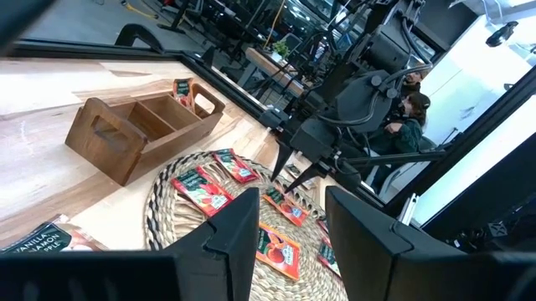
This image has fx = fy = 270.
<question>How far are the pincers' tips from the red sachet at (194, 183)? No need to be exact. Use a full sentence.</question>
<answer>The straight-line distance between the gripper tips and the red sachet at (194, 183) is 0.28 meters.</answer>
